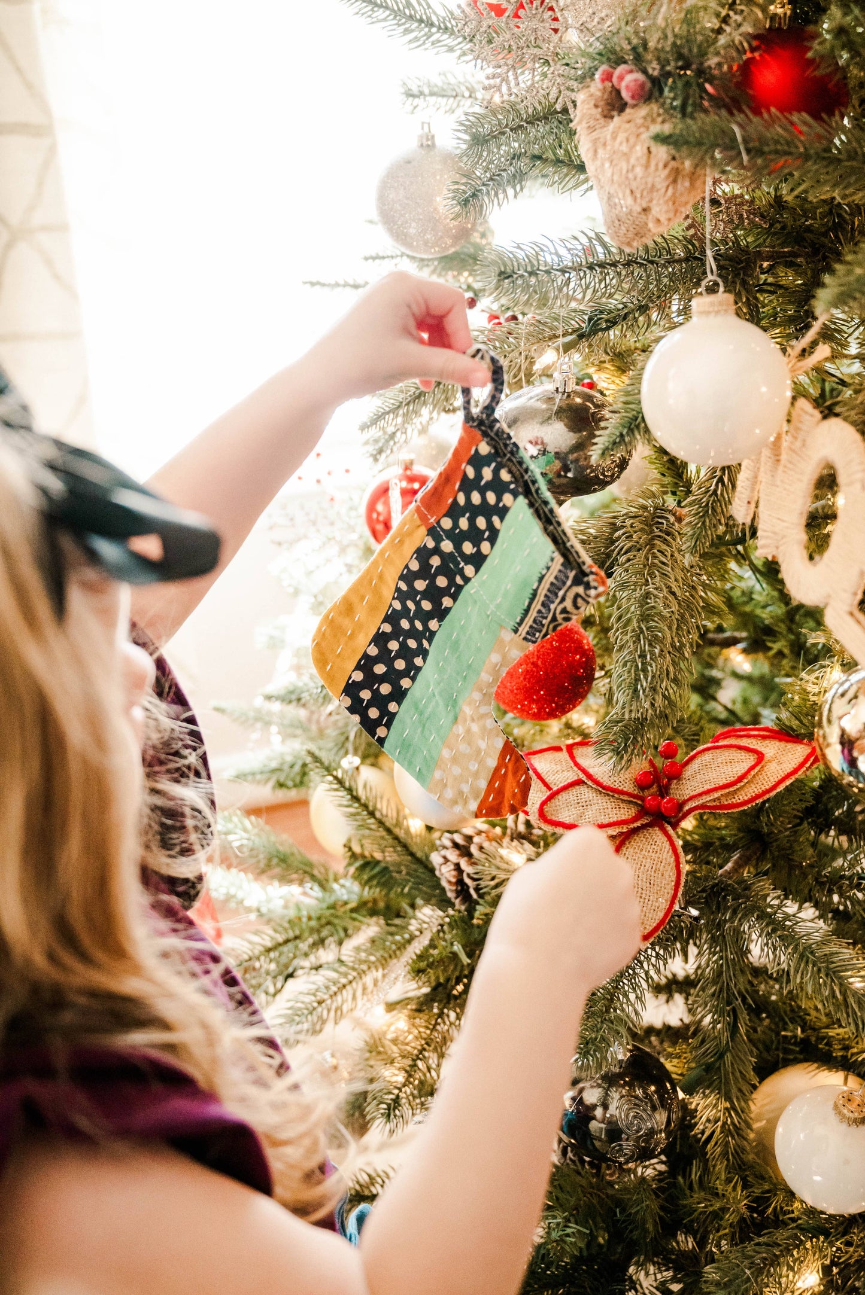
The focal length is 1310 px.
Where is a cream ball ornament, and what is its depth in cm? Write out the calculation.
Location: (715, 386)
Edges: (707, 466), (727, 293)
Size in the image = sqrt((727 - 707)^2 + (466 - 293)^2) = 174 px
Physical size: about 9.3 cm
Depth = focal length * physical size / size in the image = 1310 * 9.3 / 174 = 70.0 cm
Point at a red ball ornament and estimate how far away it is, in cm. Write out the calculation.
Location: (789, 75)
Edges: (750, 52), (844, 106)
Size in the image = sqrt((844 - 750)^2 + (106 - 52)^2) = 108 px
Physical size: about 5.7 cm
Depth = focal length * physical size / size in the image = 1310 * 5.7 / 108 = 69.1 cm
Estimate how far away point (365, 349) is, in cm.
82.1
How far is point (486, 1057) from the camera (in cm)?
63.8
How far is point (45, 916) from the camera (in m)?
0.603
